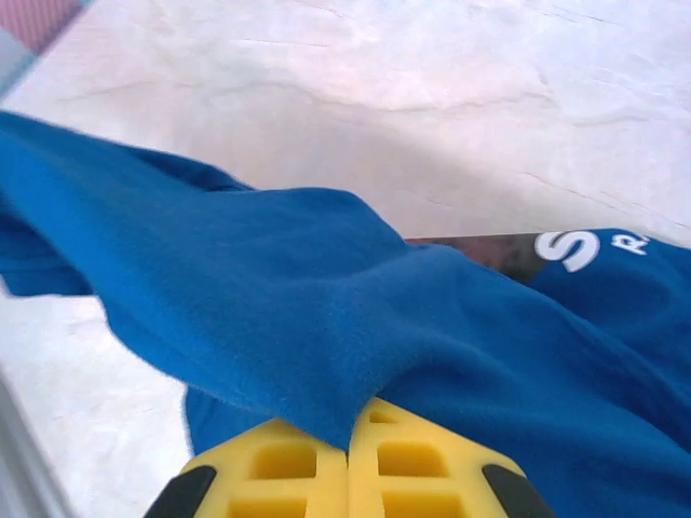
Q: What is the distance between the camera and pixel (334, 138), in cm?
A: 33.1cm
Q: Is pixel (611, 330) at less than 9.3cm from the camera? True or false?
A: False
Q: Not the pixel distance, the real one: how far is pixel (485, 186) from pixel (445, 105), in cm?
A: 7.3cm
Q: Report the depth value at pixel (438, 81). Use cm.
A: 31.7cm
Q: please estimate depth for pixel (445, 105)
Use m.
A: 0.309m
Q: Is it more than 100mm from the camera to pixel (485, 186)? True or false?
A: True
